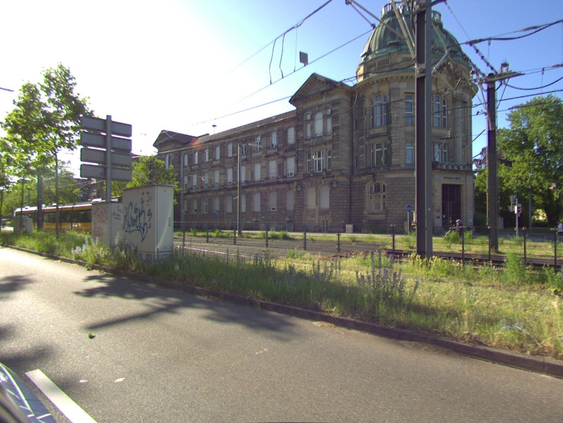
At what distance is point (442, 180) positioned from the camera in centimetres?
3734

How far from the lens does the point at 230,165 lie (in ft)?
193

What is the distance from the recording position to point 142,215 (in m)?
9.38

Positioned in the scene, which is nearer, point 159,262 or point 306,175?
point 159,262

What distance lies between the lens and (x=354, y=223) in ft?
137

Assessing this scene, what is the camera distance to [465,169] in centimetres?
3848

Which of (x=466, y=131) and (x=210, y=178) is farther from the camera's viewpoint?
(x=210, y=178)

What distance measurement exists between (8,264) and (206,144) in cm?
5378

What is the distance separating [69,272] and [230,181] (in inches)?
1966

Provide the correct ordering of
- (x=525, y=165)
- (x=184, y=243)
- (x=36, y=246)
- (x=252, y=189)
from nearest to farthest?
1. (x=184, y=243)
2. (x=36, y=246)
3. (x=252, y=189)
4. (x=525, y=165)

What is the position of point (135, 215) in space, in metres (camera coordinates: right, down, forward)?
(-3.96, 0.11, 9.70)

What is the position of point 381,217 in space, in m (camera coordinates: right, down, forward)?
(11.23, 0.62, 39.14)

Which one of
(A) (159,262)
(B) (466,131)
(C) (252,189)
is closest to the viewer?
(A) (159,262)

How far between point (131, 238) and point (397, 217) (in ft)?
108

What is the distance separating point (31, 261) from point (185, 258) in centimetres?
734

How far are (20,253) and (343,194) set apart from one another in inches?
1270

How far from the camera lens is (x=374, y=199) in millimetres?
39884

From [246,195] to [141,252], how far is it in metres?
46.0

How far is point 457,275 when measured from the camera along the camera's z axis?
26.4ft

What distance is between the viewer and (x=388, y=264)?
379 inches

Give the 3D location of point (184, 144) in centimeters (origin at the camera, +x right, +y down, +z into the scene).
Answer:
(-1954, -1314, 7155)

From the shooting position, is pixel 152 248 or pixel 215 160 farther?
pixel 215 160

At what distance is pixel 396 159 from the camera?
126 ft
